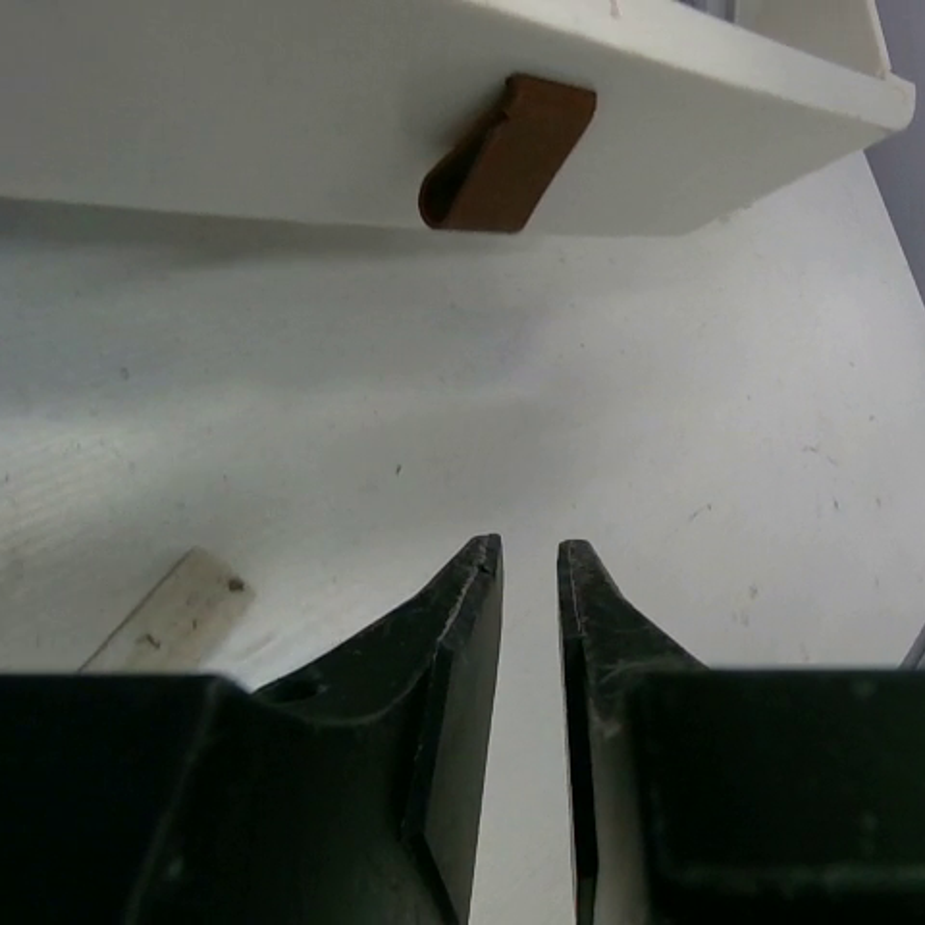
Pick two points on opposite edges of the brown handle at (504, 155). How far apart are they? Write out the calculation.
Actual span ≈ 1.9 cm
Edge pixels: (466, 131), (548, 182)
Apparent span = √((548 - 466)² + (182 - 131)²) = 97 px
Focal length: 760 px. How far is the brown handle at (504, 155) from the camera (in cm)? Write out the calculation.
Distance = focal length × actual span / apparent span = 760 × 1.9 / 97 = 14.9 cm
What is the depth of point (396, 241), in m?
0.268
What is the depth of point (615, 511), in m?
0.314
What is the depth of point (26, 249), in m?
0.192
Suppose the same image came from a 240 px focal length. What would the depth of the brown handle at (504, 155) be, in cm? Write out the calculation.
Distance = focal length × actual span / apparent span = 240 × 1.9 / 97 = 4.7 cm
